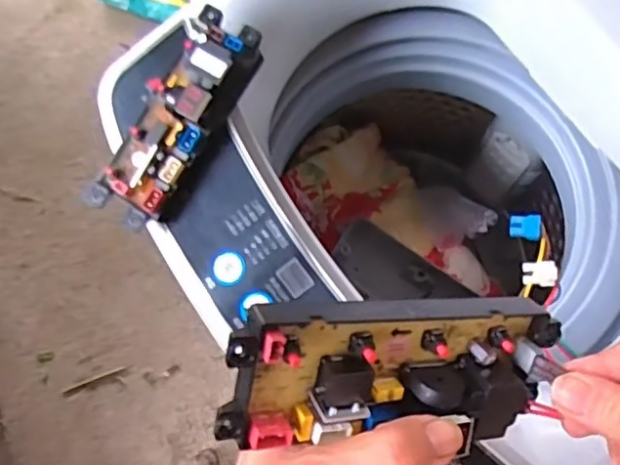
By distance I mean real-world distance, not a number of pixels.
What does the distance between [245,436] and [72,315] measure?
1.016 m

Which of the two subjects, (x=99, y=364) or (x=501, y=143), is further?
(x=99, y=364)

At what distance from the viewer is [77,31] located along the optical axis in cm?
133.3

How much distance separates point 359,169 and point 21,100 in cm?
87.4

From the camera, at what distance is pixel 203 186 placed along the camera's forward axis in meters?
0.450

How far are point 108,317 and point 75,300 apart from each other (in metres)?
0.076

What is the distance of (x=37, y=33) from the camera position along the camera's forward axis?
4.333ft

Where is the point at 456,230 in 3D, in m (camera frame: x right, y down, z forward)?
(0.192, -0.003, 0.821)

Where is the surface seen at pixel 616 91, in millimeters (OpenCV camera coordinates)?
(232, -106, 476)

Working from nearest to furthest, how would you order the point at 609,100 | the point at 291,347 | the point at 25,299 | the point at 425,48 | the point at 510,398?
the point at 291,347
the point at 510,398
the point at 609,100
the point at 425,48
the point at 25,299

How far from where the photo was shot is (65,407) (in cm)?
115.5

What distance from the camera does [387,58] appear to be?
22.42 inches

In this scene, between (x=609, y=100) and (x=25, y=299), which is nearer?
(x=609, y=100)

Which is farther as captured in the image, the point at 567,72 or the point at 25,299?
the point at 25,299

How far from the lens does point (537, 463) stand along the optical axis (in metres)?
0.393

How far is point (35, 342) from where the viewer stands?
1156 mm

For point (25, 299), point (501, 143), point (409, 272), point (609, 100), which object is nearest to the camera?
point (609, 100)

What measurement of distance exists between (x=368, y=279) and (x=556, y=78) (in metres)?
0.357

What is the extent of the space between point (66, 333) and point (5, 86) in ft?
1.767

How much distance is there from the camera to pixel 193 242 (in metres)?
0.439

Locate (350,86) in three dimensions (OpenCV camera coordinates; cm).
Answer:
(3.7, -13.3, 57.9)

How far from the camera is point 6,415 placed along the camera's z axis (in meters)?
1.125

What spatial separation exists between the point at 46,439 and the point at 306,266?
926 millimetres
